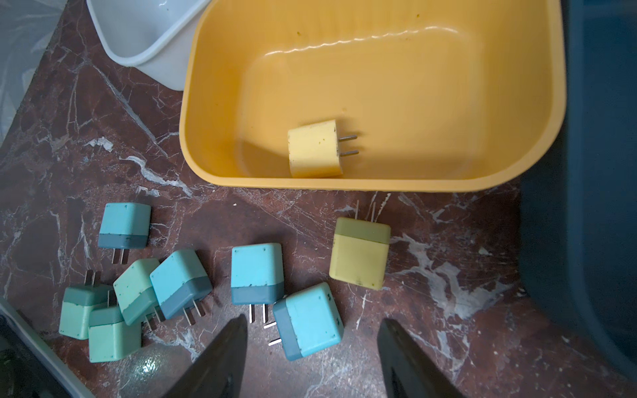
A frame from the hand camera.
1. So that the arms' paths don't cross, which object should the left-hand arm in the image handle, the teal plug at x=85, y=297 or the pale yellow plug at x=315, y=154?
the teal plug
2. If the hand sits mid-frame, which side of it, left or right, has more room to spare because of the teal plug at x=85, y=297?
right
